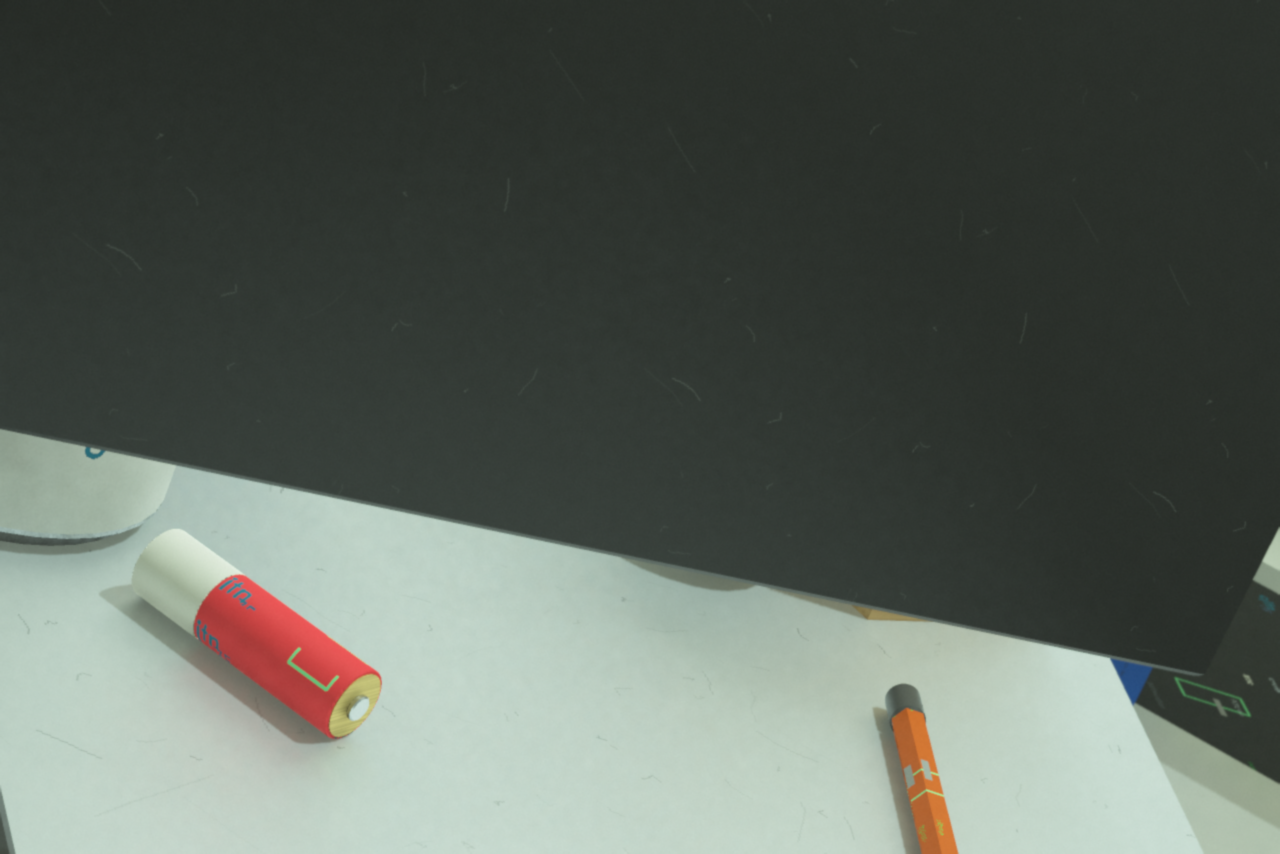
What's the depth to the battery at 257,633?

around 548 millimeters

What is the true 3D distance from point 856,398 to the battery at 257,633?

around 141 millimeters

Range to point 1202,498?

around 486 millimeters

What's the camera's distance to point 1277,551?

around 2261 millimeters

